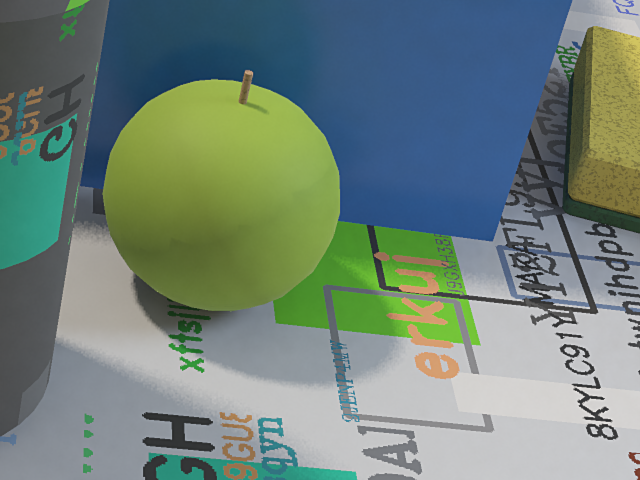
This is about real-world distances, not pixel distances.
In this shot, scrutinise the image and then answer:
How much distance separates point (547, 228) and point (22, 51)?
274 millimetres

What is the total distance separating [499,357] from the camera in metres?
0.536

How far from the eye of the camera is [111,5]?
527mm

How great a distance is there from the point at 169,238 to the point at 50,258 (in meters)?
0.064

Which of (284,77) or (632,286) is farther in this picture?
(632,286)

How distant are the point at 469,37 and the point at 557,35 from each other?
0.029 metres

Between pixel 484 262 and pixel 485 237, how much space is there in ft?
0.045

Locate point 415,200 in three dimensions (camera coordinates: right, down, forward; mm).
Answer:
(33, -13, 578)

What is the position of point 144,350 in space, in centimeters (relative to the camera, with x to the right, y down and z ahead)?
(-5.2, 3.3, 50.1)

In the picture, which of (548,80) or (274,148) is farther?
(548,80)

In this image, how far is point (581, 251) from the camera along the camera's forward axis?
1.960 ft

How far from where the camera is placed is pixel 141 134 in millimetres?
495

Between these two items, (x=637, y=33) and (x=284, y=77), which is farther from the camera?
(x=637, y=33)

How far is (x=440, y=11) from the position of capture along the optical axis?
53.6 centimetres

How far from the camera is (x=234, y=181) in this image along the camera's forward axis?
1.582 feet

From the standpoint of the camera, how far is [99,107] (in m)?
0.547

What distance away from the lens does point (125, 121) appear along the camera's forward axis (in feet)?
1.808

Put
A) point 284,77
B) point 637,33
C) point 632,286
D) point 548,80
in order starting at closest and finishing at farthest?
point 284,77
point 632,286
point 548,80
point 637,33

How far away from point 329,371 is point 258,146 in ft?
0.242

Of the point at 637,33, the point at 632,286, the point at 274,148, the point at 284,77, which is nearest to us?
the point at 274,148

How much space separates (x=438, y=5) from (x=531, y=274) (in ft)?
0.335

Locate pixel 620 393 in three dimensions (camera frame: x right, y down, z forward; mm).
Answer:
(95, 48, 534)

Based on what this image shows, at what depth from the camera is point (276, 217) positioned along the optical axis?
0.487 metres
